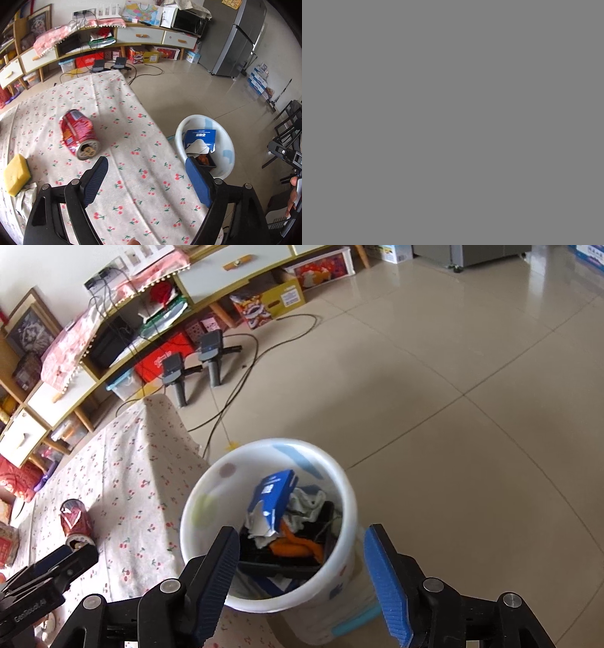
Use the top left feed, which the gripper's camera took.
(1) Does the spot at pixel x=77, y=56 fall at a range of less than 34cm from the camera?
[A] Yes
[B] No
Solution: [B] No
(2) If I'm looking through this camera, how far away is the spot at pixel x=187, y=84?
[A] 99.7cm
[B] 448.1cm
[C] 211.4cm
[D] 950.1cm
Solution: [A] 99.7cm
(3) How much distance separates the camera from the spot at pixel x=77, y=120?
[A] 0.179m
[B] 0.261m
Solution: [A] 0.179m
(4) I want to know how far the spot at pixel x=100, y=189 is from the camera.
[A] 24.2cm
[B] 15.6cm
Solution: [B] 15.6cm
